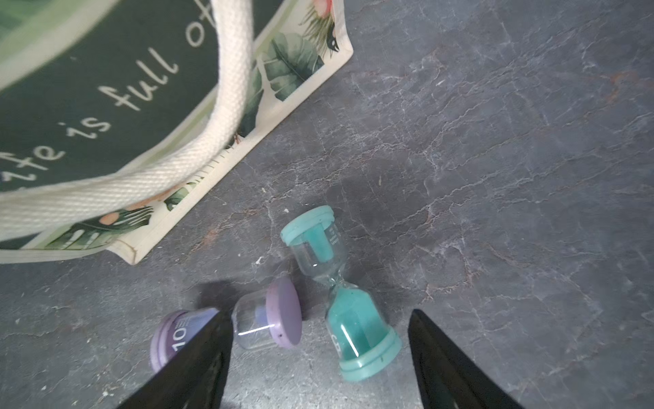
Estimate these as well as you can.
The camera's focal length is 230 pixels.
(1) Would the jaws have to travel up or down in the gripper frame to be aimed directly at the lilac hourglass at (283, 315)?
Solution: down
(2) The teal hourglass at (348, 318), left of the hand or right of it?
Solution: right
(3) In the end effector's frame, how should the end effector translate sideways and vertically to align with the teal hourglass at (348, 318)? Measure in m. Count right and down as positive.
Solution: (0.02, 0.04)
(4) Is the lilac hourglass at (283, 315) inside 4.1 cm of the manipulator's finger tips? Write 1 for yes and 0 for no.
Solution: 0
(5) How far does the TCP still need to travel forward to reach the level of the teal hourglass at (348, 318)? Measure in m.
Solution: 0.04
